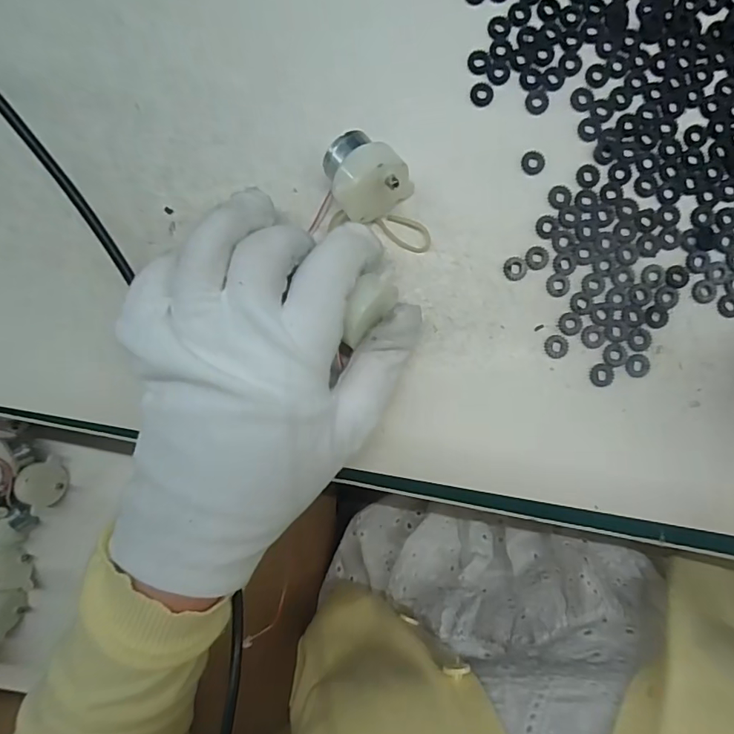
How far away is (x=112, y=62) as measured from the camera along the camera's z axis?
0.230 m

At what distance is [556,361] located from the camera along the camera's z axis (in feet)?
0.722

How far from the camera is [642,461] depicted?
22.1 centimetres

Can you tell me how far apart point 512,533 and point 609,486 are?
0.128 metres

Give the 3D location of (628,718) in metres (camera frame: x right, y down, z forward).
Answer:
(0.101, 0.136, 0.183)

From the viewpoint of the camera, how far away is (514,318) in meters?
0.223

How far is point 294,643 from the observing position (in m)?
0.373

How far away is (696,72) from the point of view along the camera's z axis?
0.220m

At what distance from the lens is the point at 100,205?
226 mm

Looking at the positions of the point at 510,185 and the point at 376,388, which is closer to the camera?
the point at 376,388

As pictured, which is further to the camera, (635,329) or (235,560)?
(635,329)

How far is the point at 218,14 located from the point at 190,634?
27.7 cm

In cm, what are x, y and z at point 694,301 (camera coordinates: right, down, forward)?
(15.1, -3.0, 22.0)

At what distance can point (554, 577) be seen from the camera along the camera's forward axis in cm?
29.0

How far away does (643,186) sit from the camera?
220 millimetres

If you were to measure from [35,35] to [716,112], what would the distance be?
1.046 ft

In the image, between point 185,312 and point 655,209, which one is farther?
point 655,209

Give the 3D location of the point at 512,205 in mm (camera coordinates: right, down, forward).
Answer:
(68, -75, 223)

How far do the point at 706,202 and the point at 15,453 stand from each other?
45.0cm

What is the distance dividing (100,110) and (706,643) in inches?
14.81

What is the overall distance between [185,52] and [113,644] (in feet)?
0.862
